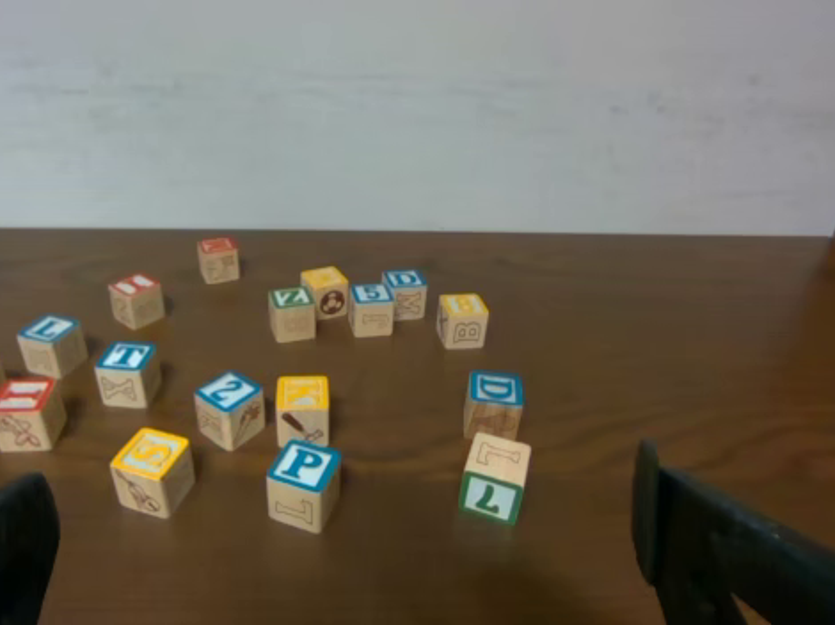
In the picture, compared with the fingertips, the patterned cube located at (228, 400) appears higher.
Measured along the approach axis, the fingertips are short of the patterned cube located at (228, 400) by 0.211 m.
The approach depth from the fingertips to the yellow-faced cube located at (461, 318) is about 0.315 m.
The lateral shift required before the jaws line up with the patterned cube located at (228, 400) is 0.065 m to the left.
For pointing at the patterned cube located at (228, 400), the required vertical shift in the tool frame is down.
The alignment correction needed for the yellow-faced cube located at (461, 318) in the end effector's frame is 0.087 m to the right and 0.106 m down.
